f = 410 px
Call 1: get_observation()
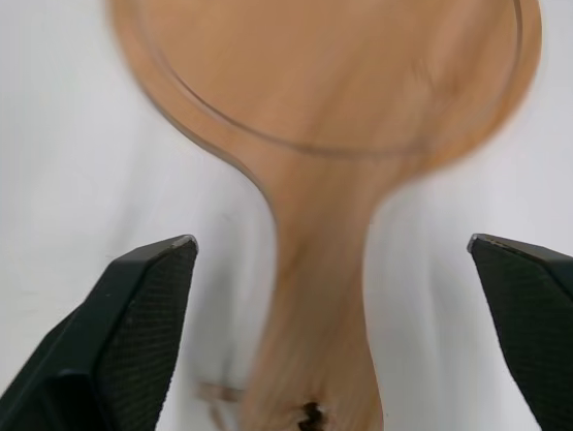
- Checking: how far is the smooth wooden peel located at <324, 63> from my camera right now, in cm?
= 16.1
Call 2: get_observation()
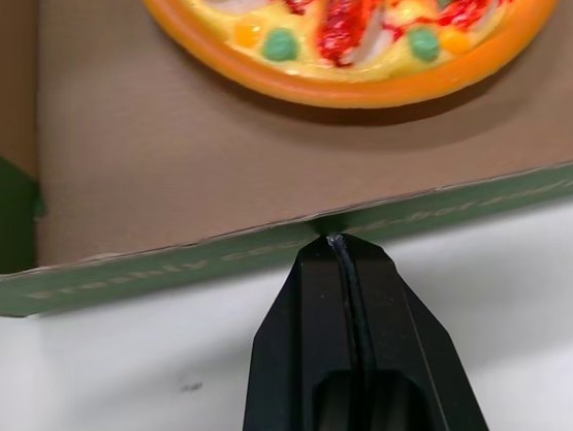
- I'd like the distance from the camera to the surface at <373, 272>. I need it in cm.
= 7.5
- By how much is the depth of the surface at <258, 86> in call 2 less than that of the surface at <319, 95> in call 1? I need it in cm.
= 2.2
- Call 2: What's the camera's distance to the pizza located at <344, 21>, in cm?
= 13.6
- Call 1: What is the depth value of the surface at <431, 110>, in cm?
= 15.9
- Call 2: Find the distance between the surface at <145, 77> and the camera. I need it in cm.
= 15.8
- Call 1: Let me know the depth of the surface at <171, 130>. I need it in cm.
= 15.2
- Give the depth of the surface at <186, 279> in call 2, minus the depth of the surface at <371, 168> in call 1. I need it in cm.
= -2.2
